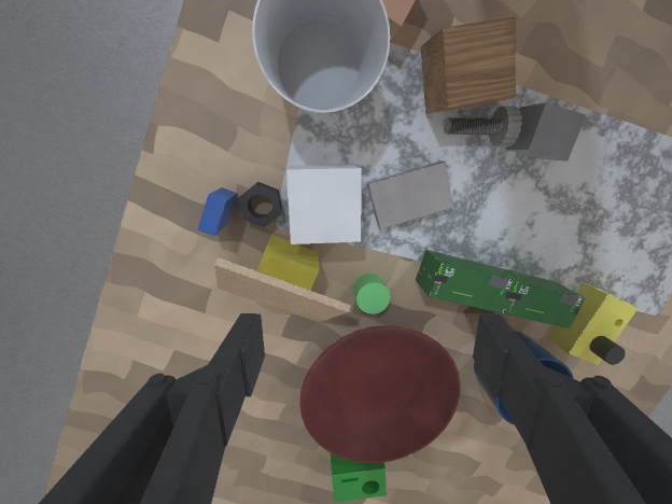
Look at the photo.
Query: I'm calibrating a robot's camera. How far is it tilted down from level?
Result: approximately 73 deg
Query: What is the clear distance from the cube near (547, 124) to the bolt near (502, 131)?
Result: approximately 0.3 in
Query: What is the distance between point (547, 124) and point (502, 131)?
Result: approximately 1.5 in
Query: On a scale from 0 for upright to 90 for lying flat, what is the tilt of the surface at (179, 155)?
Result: approximately 90 deg
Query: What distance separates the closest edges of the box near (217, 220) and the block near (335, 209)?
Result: approximately 2.2 in
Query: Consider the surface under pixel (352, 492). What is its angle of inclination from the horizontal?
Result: approximately 0 deg
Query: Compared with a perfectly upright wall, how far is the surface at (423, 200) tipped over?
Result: approximately 90 deg
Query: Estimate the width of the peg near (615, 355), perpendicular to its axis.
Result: approximately 0.9 in
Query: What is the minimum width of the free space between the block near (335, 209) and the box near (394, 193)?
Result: approximately 0.6 in
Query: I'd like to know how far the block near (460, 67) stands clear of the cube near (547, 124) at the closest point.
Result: approximately 1.5 in
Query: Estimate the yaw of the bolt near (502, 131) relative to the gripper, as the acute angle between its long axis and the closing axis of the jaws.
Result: approximately 0 deg
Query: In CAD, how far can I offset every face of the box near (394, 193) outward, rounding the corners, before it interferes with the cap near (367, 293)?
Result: approximately 2.1 in
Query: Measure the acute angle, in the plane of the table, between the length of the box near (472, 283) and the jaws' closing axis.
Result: approximately 15 deg
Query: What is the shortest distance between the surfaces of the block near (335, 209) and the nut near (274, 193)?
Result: approximately 0.4 in
